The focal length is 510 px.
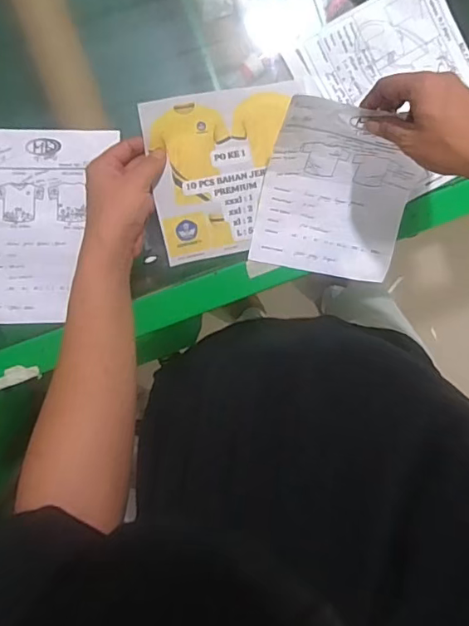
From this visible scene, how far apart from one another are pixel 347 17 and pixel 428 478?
46.8 centimetres

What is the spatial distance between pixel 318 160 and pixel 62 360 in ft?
1.040

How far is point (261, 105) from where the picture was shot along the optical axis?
53.5 cm

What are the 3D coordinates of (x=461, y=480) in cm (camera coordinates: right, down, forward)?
(12.0, 8.6, 28.2)

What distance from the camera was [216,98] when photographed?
52.5cm

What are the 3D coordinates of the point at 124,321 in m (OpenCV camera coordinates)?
(-0.099, 0.004, 0.477)

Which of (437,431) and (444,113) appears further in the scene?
(444,113)

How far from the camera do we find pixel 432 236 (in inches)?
53.86

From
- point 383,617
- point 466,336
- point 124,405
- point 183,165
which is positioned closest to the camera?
point 383,617

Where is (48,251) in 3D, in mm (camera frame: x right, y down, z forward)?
(-199, -69, 557)

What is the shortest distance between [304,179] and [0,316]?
35.8 cm

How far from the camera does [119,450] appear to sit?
1.460ft

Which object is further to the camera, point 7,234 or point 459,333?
point 459,333

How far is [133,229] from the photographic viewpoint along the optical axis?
1.582ft

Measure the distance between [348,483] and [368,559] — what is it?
0.163ft

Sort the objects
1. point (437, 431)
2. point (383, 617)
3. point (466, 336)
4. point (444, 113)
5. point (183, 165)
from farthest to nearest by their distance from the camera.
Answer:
1. point (466, 336)
2. point (183, 165)
3. point (444, 113)
4. point (437, 431)
5. point (383, 617)

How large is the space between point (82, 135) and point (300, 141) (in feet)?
0.765

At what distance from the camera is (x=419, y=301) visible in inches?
57.03

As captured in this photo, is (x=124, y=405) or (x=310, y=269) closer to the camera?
(x=124, y=405)

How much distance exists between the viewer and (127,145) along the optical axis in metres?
0.514

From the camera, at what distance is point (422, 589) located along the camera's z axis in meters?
0.237

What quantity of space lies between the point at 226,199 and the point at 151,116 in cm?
11.8

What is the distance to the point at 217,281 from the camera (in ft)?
1.880
